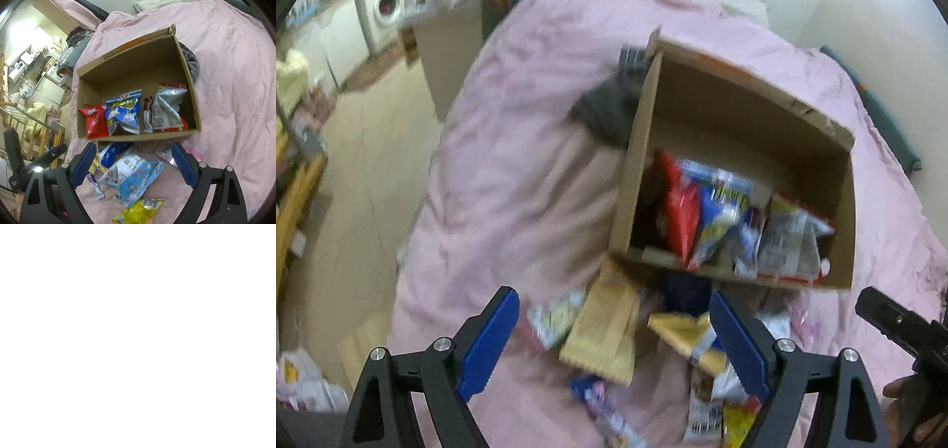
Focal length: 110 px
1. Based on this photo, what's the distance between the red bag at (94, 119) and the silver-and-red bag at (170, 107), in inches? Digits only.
7.1
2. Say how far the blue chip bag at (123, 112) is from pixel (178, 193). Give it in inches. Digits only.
8.6
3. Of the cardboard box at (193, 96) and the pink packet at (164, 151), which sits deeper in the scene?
pink packet
